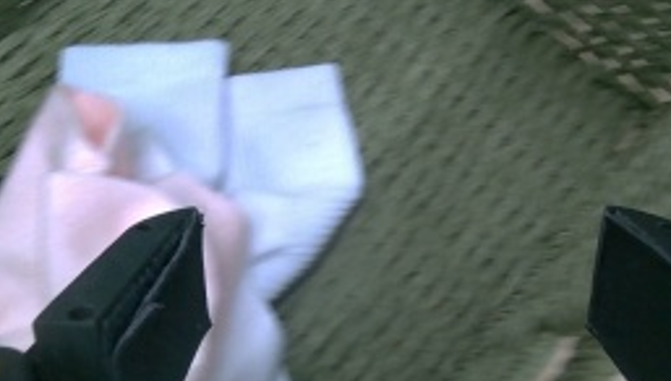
**What's the camera depth reading for pixel (126, 95)?
Options: 98.3 cm | 23.6 cm | 11.6 cm | 48.2 cm**
23.6 cm

**closer to camera: pixel (361, 288) or pixel (533, 43)?
Options: pixel (361, 288) | pixel (533, 43)**
pixel (361, 288)

**How far apart, point to point, are pixel (361, 288) and pixel (257, 324)?
Options: 15.6 cm | 5.6 cm | 26.1 cm | 9.4 cm**
5.6 cm

**Which of these is closer to the viewer: pixel (609, 9) or pixel (168, 186)?
Options: pixel (609, 9) | pixel (168, 186)**
pixel (168, 186)

**depth of pixel (257, 324)
Options: 11.9 cm | 18.9 cm**
18.9 cm

**In this picture, how far from the camera is pixel (58, 118)?
Options: 20.3 cm | 32.8 cm**
20.3 cm

**I'm wondering how far pixel (533, 43) is from pixel (168, 186).
Options: 29.3 cm | 18.9 cm | 12.1 cm**
18.9 cm

